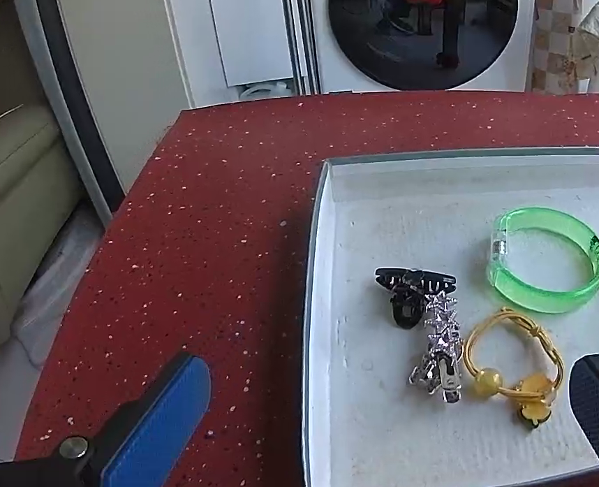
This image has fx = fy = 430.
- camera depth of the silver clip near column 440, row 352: 18.5 centimetres
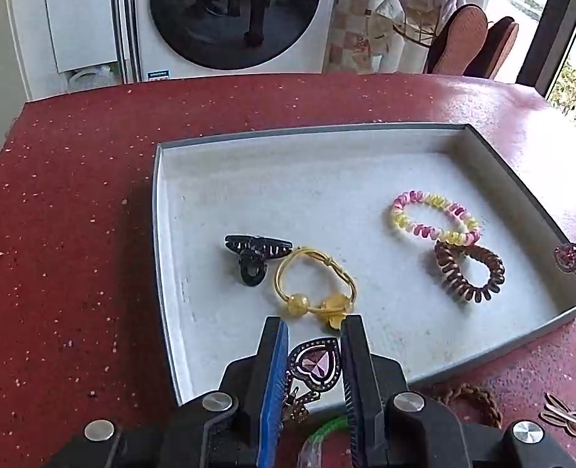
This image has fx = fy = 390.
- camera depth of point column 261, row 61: 112.3 centimetres
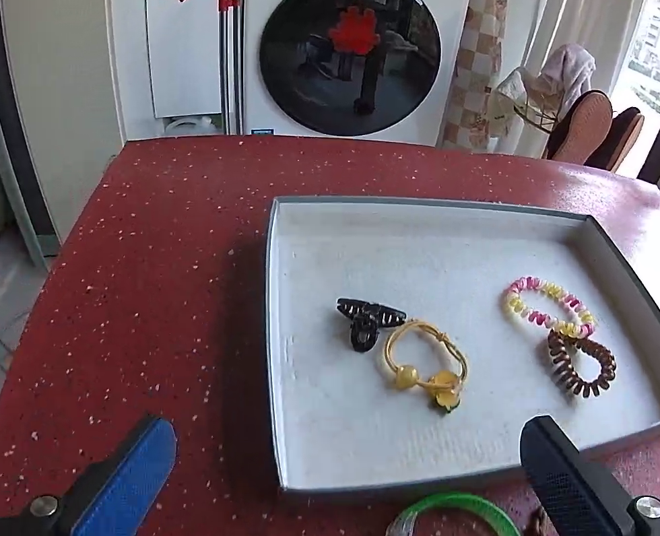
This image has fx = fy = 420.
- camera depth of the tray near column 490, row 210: 32.4 centimetres
